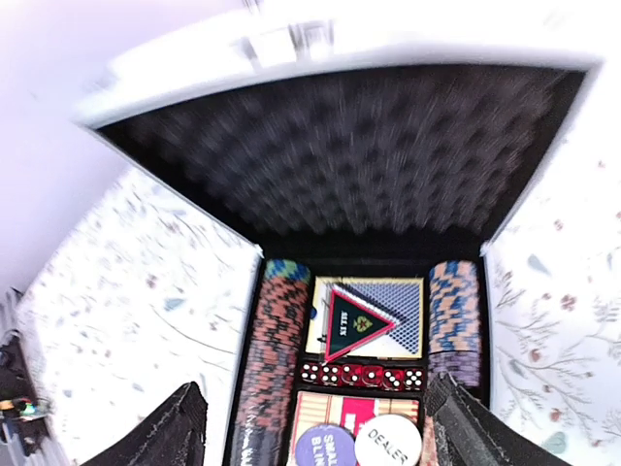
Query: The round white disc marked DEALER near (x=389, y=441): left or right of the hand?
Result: Right
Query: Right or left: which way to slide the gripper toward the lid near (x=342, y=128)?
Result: Right
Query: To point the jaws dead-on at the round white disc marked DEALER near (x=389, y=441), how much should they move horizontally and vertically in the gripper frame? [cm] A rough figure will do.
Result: Right: 5 centimeters / down: 13 centimeters
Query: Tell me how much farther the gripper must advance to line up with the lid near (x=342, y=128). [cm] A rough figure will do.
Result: About 8 centimeters
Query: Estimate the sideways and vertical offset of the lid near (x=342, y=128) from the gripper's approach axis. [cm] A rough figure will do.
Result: Right: 1 centimeter / up: 7 centimeters
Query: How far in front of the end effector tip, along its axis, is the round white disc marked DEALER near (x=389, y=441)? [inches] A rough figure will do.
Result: About 2 inches
